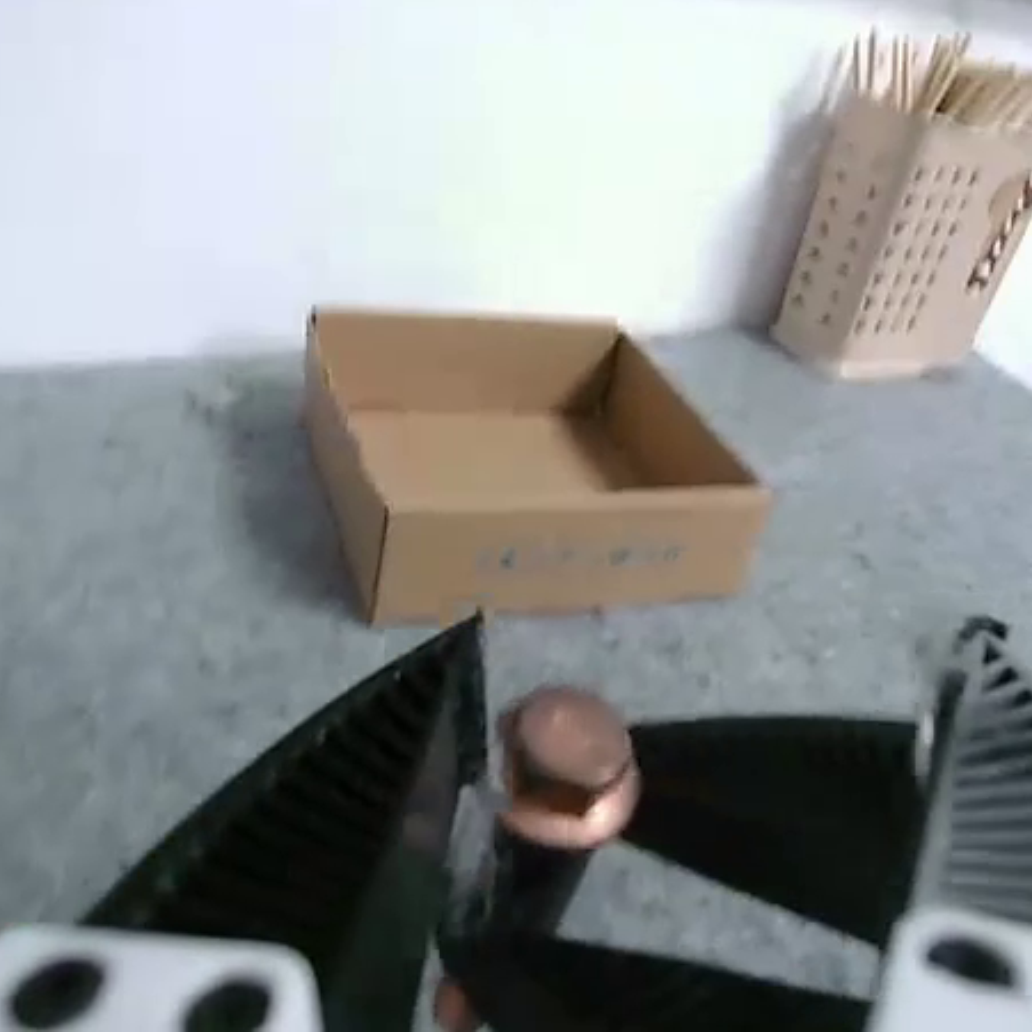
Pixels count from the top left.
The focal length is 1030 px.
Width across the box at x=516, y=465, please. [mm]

about 167mm

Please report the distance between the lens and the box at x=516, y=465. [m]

about 0.465m

